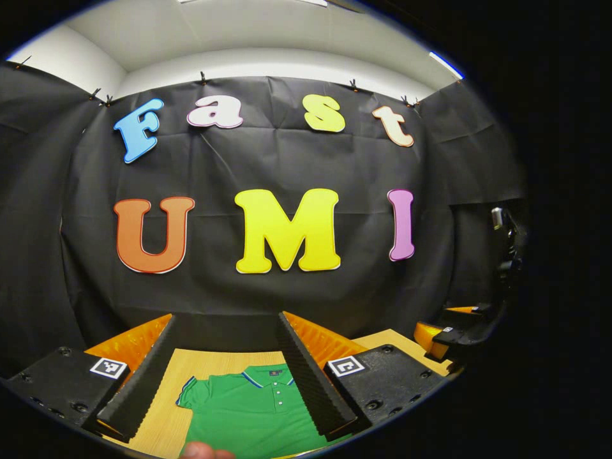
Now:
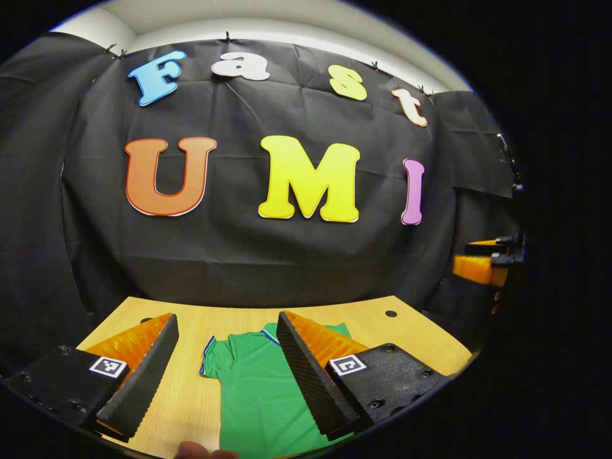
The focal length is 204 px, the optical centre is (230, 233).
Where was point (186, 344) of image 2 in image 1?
[169, 380]
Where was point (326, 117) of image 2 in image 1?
[301, 159]
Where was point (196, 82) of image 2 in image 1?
[173, 136]
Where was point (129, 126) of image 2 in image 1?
[116, 184]
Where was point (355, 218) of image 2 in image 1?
[336, 265]
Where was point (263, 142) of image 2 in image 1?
[237, 198]
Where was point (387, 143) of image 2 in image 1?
[369, 176]
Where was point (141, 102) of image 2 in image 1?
[126, 159]
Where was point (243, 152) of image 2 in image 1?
[219, 210]
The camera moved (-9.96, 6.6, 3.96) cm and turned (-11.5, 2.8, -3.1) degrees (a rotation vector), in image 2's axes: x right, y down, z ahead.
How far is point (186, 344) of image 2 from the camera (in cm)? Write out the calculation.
In image 1: (169, 380)
Lens distortion: too large to triangulate
Depth ~ 42.9 cm
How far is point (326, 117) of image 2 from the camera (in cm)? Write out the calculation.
In image 1: (301, 159)
Lens distortion: too large to triangulate
Depth ~ 55.6 cm
